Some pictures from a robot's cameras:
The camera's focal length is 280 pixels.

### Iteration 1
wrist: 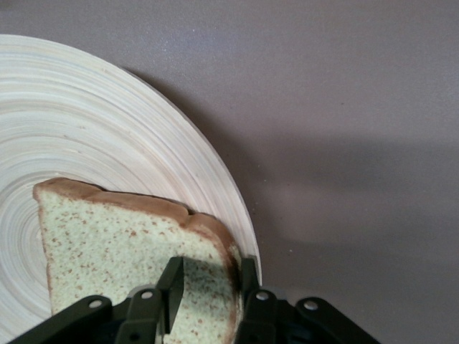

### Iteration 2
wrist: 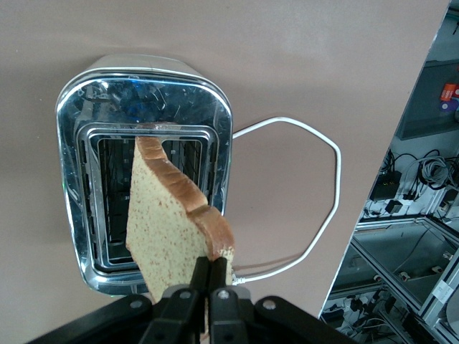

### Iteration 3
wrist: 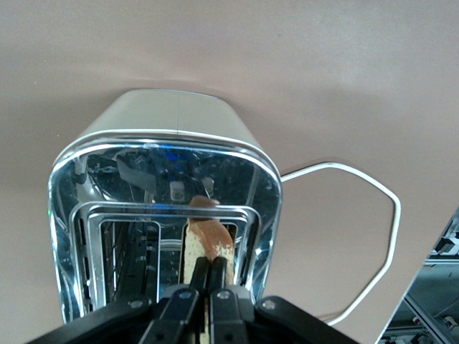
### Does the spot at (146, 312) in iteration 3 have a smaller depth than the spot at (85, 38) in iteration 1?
Yep

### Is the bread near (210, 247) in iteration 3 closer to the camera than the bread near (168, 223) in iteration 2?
Yep

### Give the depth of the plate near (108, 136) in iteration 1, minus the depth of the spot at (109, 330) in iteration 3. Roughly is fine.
7 cm

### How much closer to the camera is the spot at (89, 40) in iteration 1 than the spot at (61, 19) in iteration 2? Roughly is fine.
14 cm

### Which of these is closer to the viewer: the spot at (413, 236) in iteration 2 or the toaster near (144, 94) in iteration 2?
The toaster near (144, 94) in iteration 2

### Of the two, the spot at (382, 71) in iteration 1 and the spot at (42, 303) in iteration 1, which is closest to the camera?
The spot at (382, 71) in iteration 1

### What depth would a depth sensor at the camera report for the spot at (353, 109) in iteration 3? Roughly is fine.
36 cm

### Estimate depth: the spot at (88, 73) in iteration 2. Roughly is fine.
21 cm

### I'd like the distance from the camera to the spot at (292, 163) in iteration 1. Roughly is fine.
18 cm

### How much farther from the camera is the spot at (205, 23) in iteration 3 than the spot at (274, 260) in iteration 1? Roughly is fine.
9 cm

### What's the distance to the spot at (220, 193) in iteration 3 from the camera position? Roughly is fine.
17 cm

